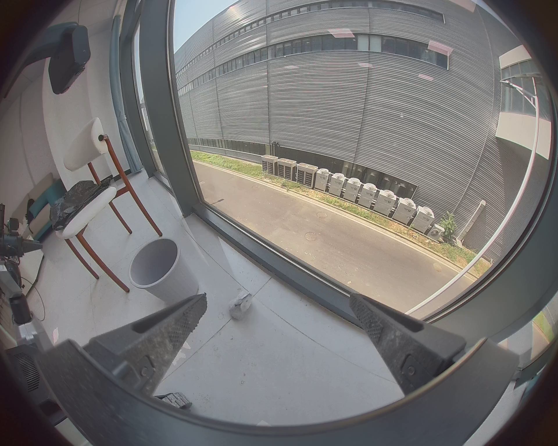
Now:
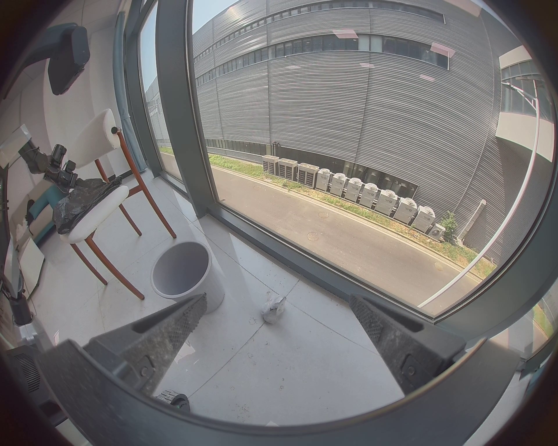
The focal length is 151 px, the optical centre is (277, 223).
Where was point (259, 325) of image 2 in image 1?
[226, 320]
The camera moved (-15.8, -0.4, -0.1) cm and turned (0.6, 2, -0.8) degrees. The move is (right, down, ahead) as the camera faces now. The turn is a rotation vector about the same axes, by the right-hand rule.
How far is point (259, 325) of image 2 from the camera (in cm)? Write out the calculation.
In image 1: (226, 320)
Lens distortion: too large to triangulate
Estimated depth: about 50.9 cm
